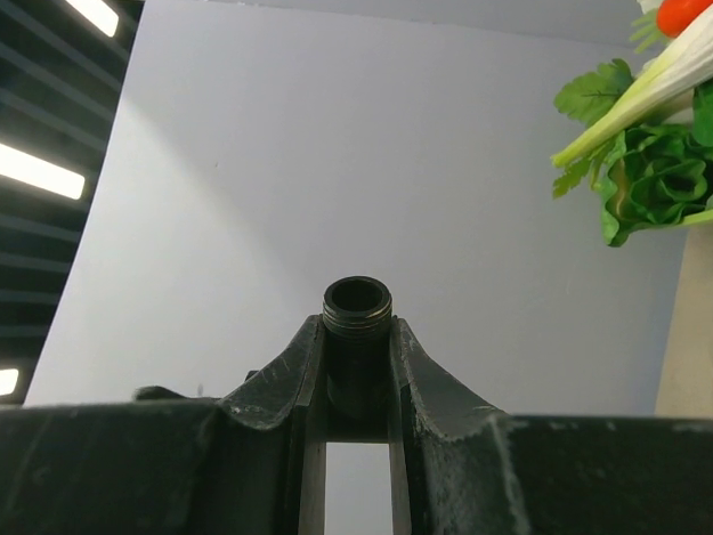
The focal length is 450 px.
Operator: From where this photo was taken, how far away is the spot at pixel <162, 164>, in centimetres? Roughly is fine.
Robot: approx. 79 centimetres
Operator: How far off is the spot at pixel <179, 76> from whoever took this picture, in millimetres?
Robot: approx. 810 millimetres
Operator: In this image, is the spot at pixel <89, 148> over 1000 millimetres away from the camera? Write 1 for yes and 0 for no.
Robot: 1
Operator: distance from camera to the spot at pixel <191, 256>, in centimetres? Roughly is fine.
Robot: approx. 75 centimetres
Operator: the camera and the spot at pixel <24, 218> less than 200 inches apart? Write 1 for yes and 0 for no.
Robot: 1
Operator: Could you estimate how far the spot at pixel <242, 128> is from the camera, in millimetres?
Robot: approx. 765 millimetres
